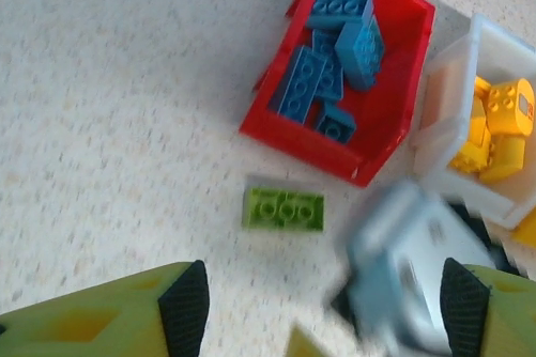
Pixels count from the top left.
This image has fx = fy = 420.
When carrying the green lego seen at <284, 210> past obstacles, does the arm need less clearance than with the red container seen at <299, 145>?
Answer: Yes.
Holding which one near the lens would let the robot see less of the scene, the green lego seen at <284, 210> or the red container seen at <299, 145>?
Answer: The red container.
